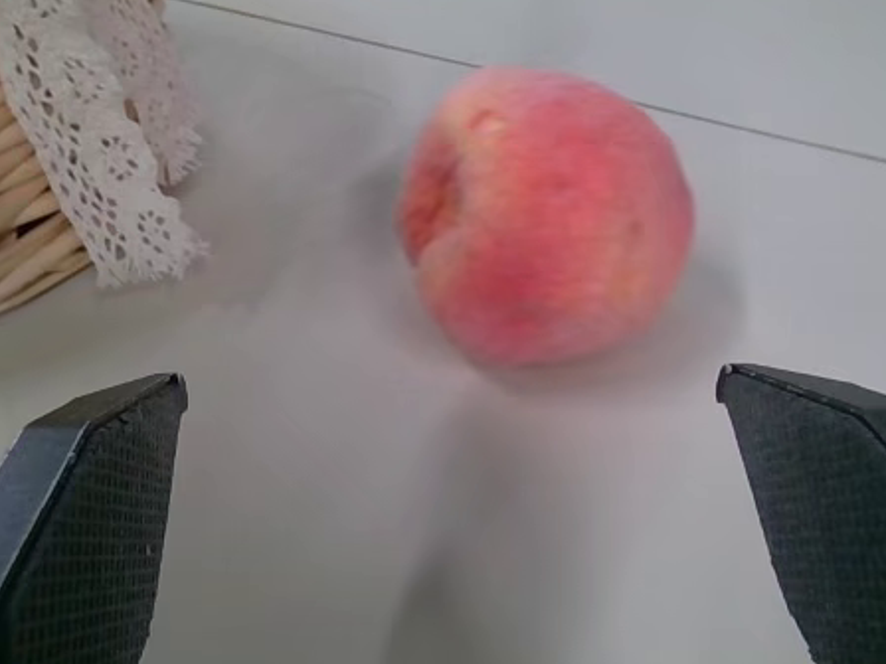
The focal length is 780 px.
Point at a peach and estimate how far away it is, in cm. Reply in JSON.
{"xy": [546, 208], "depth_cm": 15.2}
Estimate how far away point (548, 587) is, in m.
0.15
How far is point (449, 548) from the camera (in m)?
0.15
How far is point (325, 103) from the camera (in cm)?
26.4
